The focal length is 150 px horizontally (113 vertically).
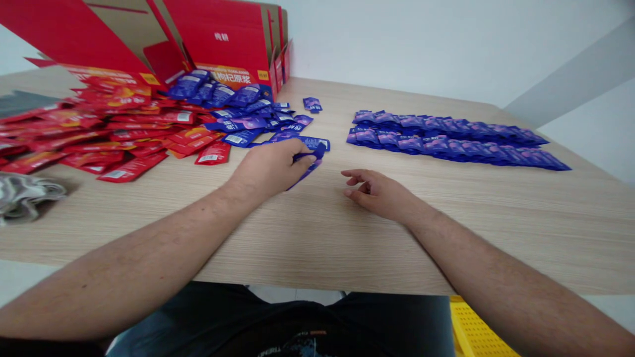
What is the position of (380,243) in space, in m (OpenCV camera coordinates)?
(0.109, 0.143, 0.257)

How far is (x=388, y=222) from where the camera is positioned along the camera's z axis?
0.284 m

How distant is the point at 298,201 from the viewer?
300 millimetres

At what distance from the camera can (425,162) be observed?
1.374 ft

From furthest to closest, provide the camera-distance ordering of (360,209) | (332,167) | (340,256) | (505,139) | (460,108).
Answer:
1. (460,108)
2. (505,139)
3. (332,167)
4. (360,209)
5. (340,256)

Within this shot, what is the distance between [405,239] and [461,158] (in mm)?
356

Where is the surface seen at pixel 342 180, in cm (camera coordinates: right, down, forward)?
(6.1, 0.4, 33.9)

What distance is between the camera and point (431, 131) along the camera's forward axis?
19.02 inches

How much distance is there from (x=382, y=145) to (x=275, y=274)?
439 millimetres

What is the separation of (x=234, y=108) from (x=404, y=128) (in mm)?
523

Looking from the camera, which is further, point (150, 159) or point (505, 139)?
point (505, 139)

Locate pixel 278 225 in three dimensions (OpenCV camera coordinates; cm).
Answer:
(-6.2, 10.4, 26.3)

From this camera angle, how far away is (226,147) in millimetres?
373

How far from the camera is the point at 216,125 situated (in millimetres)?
376

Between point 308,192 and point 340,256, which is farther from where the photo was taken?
point 308,192

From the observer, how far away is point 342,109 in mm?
585

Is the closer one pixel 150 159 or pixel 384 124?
pixel 150 159

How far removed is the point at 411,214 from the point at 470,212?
206 millimetres

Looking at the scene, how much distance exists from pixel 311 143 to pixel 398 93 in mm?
662

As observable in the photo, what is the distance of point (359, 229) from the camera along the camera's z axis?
10.69 inches

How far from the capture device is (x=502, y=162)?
0.430m

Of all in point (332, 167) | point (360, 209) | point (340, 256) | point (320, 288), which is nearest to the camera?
point (320, 288)

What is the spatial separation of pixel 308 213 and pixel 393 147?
13.32 inches
